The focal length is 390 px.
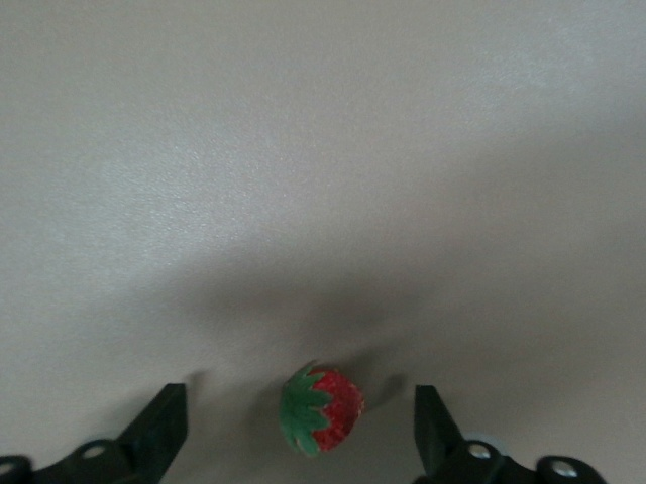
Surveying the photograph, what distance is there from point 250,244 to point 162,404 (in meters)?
0.067

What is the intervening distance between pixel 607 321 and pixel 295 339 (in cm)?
15.2

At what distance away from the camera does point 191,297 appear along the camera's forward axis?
0.516ft

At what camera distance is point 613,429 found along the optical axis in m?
0.190

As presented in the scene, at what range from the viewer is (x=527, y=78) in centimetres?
18.2

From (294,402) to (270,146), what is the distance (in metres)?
0.103

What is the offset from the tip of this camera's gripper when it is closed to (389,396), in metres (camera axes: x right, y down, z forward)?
(0.038, 0.004, 0.007)

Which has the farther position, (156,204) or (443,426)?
(156,204)

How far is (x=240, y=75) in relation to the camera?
6.33 inches

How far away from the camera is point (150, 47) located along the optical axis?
0.155 meters

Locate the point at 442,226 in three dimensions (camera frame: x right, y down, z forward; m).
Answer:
(0.052, -0.009, 0.175)

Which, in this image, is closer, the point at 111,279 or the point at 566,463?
the point at 566,463

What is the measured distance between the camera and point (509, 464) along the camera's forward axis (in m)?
0.103

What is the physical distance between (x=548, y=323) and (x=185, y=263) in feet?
0.548

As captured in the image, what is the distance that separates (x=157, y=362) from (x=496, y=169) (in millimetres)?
168

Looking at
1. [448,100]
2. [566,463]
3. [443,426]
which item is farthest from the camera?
[448,100]

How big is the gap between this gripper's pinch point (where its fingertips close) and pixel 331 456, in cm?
3.1

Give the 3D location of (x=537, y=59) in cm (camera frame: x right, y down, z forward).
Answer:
(10.0, -8.8, 18.3)

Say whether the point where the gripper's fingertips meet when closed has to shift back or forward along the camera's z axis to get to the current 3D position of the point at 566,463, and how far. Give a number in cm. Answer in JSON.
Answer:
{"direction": "back", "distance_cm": 6.8}

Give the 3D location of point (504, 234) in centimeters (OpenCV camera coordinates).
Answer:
(8.2, -0.6, 18.0)

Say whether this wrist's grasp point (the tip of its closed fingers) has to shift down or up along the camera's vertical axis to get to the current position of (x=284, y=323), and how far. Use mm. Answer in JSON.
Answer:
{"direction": "up", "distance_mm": 30}

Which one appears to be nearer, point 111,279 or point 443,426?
point 443,426

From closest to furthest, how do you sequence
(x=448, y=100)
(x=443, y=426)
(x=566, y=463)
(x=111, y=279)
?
(x=566, y=463), (x=443, y=426), (x=111, y=279), (x=448, y=100)

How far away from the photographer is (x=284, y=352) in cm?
16.3

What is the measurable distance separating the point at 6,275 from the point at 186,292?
66mm

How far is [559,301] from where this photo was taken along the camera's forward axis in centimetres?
18.5

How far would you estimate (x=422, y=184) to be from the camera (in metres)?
0.174
